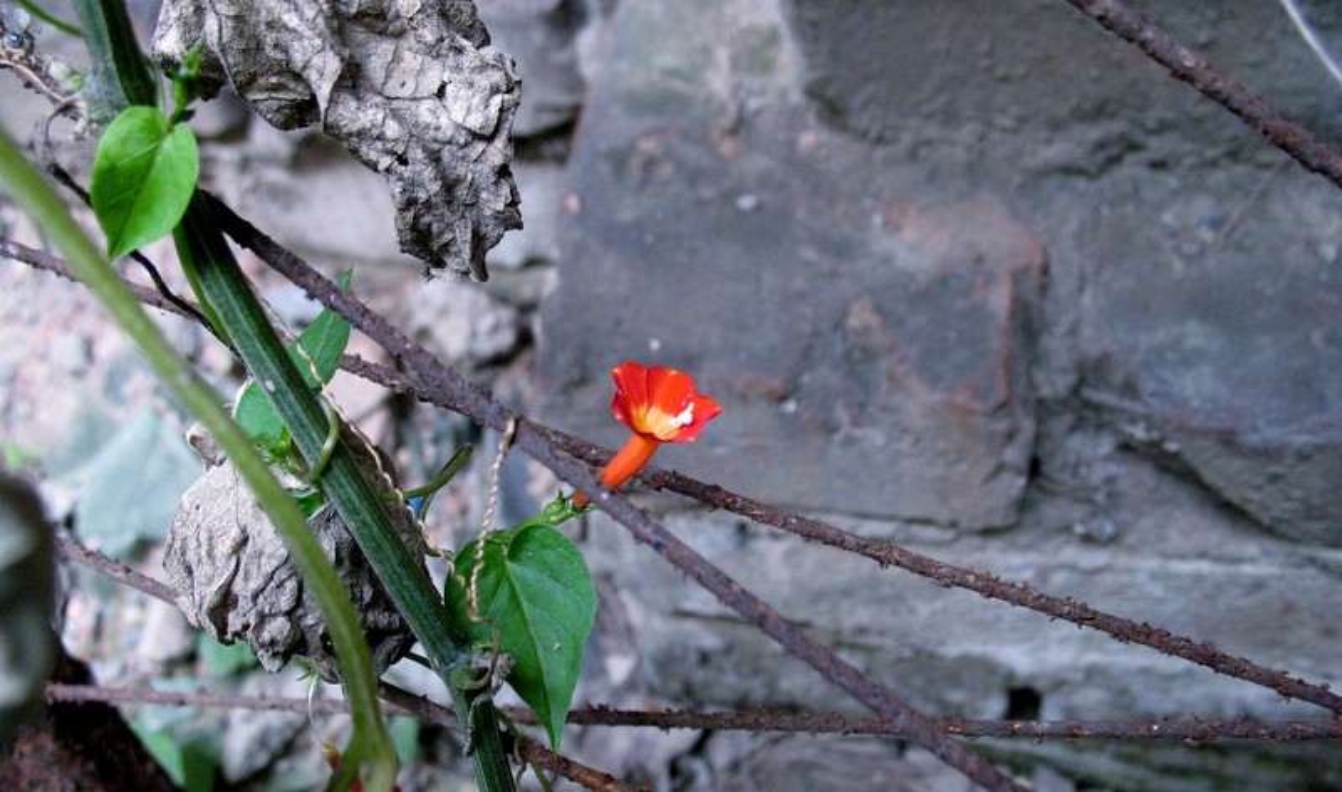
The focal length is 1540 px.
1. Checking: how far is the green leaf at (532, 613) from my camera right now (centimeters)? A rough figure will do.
About 25 cm
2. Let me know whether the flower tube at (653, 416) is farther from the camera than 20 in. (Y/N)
N
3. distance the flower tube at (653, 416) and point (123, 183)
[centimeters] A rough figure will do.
About 10 cm
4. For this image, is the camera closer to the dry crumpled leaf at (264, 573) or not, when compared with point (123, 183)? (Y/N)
N
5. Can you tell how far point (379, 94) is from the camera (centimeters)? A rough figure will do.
About 23 cm
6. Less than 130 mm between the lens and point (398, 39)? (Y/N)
N
